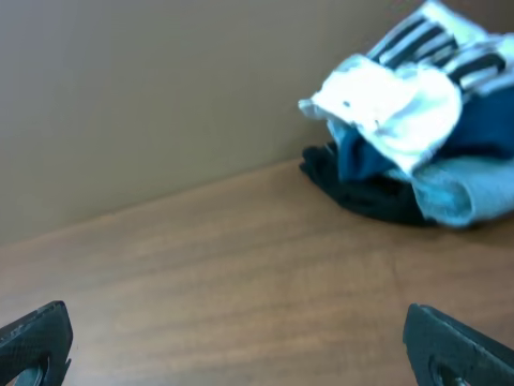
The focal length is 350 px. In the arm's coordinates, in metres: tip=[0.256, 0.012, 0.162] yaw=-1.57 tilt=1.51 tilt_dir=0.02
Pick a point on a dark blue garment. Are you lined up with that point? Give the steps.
Dark blue garment: pixel (505, 112)
Spot straight below the gripper: below the picture
Error right in the picture ≈ 0.224 m
Error up in the picture ≈ 0.253 m
Picture right, in the arm's axes = (cos(yaw), sin(yaw)) = (cos(-1.57), sin(-1.57)) = (0.001, -1.000)
Picture up, in the arm's axes = (-sin(yaw), cos(yaw)) = (1.000, 0.001)
Move = error right * picture right + error up * picture up = 0.224 * (0.001, -1.000) + 0.253 * (1.000, 0.001) = (0.253, -0.224) m
Goal = tip + move = (0.256, 0.012) + (0.253, -0.224) = (0.509, -0.212) m
Distance to move = sqrt(0.253^2 + (-0.224)^2) = 0.338 m
Lined up (within 0.02 m)? 0.338 >= 0.02, so no
